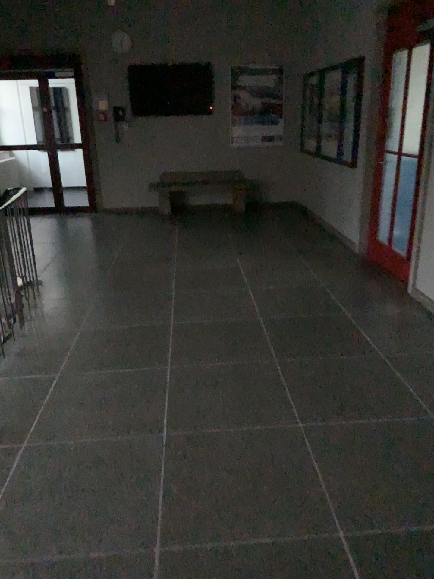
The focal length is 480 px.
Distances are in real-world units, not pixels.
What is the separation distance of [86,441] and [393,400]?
163 centimetres

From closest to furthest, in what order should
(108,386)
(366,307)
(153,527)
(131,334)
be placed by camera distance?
(153,527)
(108,386)
(131,334)
(366,307)

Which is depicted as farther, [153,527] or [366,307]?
[366,307]

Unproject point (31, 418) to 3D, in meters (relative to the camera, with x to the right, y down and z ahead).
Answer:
(-0.99, 0.72, 2.57)

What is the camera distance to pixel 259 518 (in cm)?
188

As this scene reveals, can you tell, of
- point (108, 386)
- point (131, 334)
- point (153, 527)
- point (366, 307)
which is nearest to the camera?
point (153, 527)

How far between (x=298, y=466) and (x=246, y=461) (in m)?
0.23

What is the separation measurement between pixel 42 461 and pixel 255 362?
138 centimetres

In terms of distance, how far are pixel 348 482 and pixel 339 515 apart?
20 cm

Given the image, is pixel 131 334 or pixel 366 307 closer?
pixel 131 334

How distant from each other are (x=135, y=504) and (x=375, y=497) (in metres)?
0.98

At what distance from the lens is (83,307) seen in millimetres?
4004

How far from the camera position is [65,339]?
3.45 m

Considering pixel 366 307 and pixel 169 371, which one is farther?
pixel 366 307

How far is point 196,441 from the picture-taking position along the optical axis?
7.66 ft

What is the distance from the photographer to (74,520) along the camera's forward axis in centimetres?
190

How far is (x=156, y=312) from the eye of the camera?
387cm

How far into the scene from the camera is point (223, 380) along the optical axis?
9.39 feet

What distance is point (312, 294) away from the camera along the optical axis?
161 inches

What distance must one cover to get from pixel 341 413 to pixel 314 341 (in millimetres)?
829

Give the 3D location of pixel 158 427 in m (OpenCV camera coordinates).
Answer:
(-0.29, 0.74, 2.45)

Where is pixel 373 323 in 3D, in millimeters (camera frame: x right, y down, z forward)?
(1155, 296, 3533)

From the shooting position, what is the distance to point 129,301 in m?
4.11
